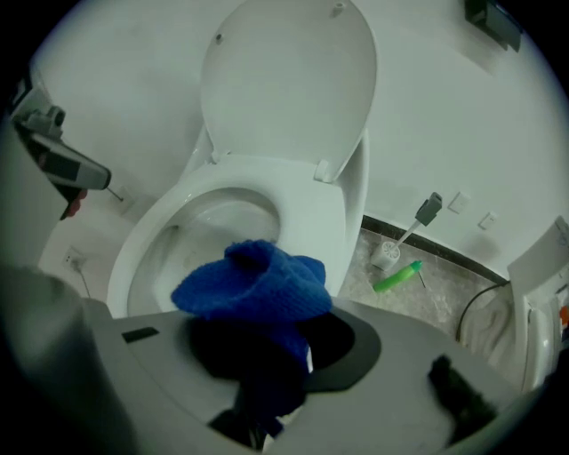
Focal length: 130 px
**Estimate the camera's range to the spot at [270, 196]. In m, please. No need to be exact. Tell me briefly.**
Looks like 0.22 m.

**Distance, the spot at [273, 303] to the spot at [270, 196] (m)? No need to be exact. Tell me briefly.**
Around 0.18 m.

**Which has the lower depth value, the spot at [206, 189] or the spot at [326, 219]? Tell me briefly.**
The spot at [326, 219] is closer to the camera.

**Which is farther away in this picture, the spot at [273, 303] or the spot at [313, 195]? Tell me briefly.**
the spot at [313, 195]

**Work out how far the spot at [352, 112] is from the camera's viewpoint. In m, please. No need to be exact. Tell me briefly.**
0.15 m from the camera.

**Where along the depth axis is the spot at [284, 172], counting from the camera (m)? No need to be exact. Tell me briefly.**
That's 0.23 m.

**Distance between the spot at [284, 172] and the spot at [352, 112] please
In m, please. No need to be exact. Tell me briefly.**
Straight line: 0.15 m.

